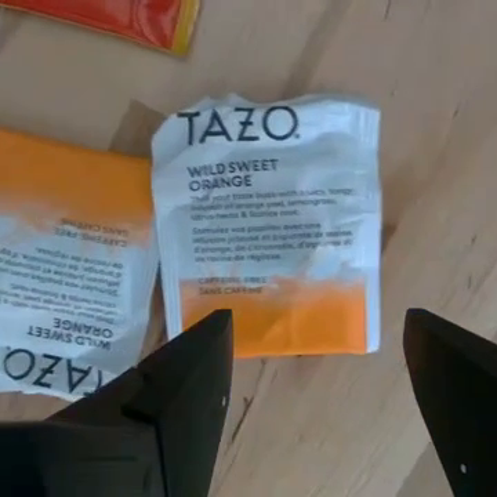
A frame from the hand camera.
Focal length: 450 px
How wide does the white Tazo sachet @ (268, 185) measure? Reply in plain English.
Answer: I'd estimate 7.0 cm.
